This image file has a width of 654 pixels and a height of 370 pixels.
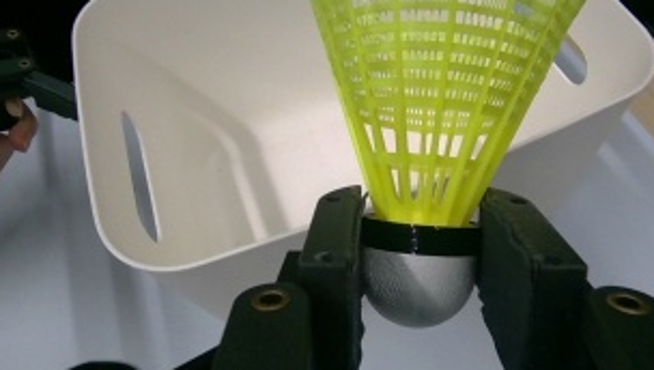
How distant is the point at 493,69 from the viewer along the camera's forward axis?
7.8cm

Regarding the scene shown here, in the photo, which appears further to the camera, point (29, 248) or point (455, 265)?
point (29, 248)

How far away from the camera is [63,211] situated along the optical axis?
375 mm

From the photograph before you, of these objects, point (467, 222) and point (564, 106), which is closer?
point (467, 222)

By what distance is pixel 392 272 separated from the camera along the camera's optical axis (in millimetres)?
90

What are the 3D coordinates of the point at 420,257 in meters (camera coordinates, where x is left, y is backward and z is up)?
(-0.018, -0.088, -0.014)

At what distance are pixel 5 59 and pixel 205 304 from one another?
18.2 centimetres

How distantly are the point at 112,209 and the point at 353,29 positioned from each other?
0.161 m

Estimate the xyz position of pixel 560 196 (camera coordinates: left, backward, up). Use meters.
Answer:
(-0.147, -0.281, -0.007)

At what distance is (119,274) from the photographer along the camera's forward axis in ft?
1.128

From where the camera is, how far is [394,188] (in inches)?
3.51

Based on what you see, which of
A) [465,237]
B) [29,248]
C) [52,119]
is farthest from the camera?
[52,119]

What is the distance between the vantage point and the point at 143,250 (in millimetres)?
210

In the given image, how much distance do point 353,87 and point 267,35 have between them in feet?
0.832

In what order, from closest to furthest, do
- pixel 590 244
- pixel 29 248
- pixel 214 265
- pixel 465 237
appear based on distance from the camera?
pixel 465 237 < pixel 214 265 < pixel 590 244 < pixel 29 248

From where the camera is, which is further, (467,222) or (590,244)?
(590,244)

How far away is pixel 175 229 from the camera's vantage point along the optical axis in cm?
27.3

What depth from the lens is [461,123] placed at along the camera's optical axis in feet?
0.272

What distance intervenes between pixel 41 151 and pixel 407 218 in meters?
0.404

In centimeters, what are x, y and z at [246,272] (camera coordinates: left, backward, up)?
(3.2, -19.5, -3.6)

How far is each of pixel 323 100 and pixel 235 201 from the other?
0.106 metres

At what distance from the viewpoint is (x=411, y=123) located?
3.31 inches

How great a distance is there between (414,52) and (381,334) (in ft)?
0.821
